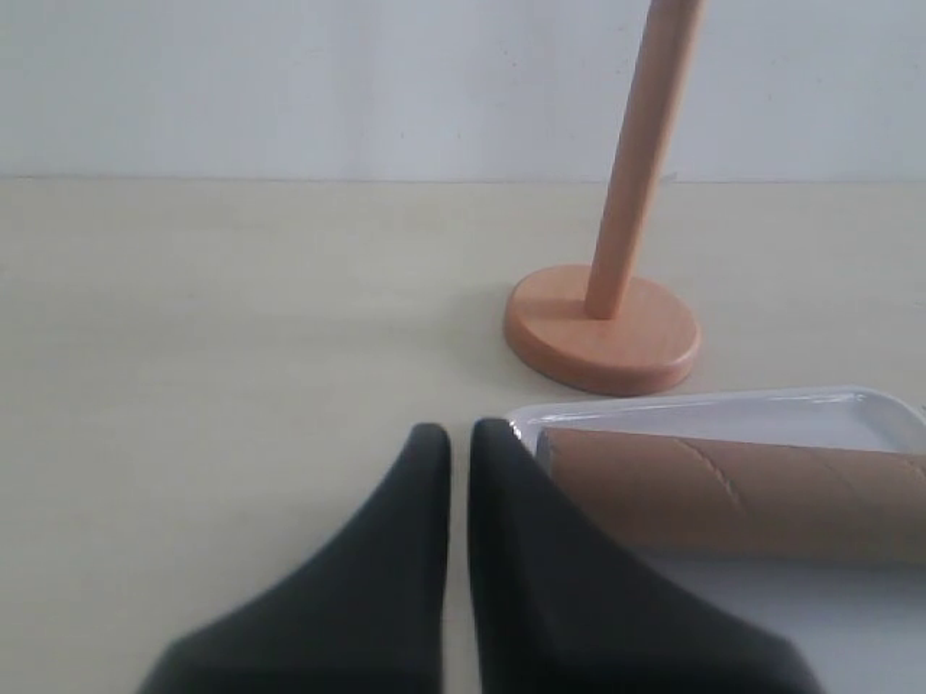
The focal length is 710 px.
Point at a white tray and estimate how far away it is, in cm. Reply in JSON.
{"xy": [854, 620], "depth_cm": 31.6}
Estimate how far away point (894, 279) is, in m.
0.59
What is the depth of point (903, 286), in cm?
57.5
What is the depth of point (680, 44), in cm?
37.2
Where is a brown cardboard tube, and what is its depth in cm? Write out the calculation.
Pixel: (660, 492)
Endpoints: (728, 556), (736, 443)
Size in pixels = sqrt((736 - 728)**2 + (556 - 443)**2) = 113 px
Actual size ~ 4.9 cm
Depth = focal length * actual size / size in pixels = 710 * 4.9 / 113 = 30.8 cm
